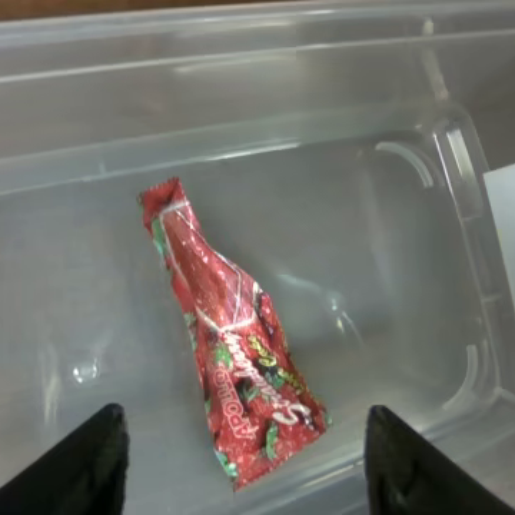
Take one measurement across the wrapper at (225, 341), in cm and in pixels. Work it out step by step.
Physical span ≈ 13.1 cm
Edge pixels: (150, 189), (284, 460)
Span in the image = sqrt((284 - 150)^2 + (460 - 189)^2) = 302 px
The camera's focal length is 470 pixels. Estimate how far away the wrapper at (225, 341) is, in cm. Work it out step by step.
Depth = focal length * physical span / span in the image = 470 * 13.1 / 302 = 20.4 cm
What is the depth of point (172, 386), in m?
0.21
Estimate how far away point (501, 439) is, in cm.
24.4
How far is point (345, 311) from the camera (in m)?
0.23
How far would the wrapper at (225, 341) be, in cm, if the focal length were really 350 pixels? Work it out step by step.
Depth = focal length * physical span / span in the image = 350 * 13.1 / 302 = 15.2 cm
